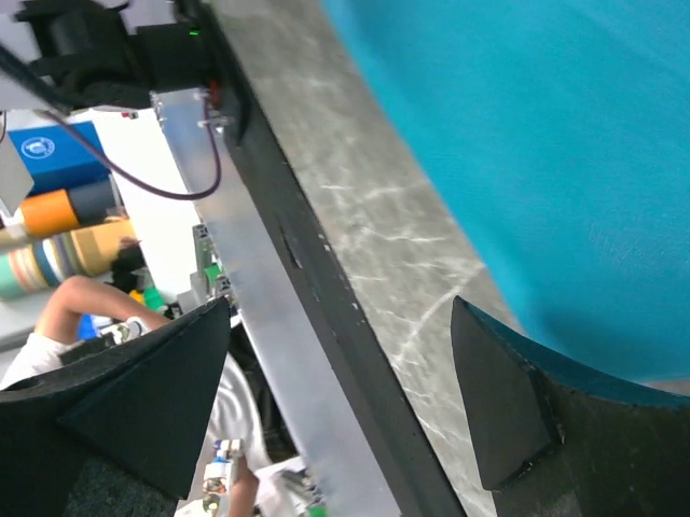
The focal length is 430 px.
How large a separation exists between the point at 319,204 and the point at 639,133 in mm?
241

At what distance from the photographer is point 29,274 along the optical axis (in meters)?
2.216

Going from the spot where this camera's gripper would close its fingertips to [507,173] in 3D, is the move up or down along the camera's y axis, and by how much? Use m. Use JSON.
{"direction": "up", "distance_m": 0.050}

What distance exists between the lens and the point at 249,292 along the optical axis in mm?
700

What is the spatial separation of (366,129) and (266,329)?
489mm

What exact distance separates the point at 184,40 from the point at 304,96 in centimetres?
19.9

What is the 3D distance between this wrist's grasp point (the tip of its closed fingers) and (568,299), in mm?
87

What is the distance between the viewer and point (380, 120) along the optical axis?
0.745 ft

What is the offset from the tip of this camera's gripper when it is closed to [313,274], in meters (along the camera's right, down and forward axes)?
(-0.031, -0.002, 0.235)

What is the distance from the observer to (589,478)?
6.3 centimetres

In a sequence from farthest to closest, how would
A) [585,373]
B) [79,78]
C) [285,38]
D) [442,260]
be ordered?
1. [79,78]
2. [285,38]
3. [442,260]
4. [585,373]

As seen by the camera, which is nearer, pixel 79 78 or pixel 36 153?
pixel 79 78

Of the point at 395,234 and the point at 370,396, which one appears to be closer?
the point at 395,234

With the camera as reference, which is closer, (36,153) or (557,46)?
(557,46)

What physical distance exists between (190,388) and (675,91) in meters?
0.148

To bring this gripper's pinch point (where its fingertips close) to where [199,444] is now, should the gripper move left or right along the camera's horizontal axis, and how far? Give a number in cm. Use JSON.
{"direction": "left", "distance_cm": 3.9}

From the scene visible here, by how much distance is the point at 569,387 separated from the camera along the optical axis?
0.073 meters

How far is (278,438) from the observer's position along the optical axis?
110.6cm

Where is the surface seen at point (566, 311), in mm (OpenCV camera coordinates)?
(81, 21, 161)

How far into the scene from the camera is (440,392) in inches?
10.41

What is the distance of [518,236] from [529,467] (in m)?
0.105

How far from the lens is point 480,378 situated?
11.3 centimetres

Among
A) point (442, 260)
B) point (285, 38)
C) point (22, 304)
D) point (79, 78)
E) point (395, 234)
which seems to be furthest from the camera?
point (22, 304)

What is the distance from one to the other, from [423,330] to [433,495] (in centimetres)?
15.2

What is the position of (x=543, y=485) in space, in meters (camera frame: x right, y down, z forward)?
(0.034, 0.041, 0.076)

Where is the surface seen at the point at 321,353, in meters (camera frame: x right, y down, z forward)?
(-0.033, 0.103, 0.448)

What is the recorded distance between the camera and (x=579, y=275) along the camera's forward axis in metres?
0.150
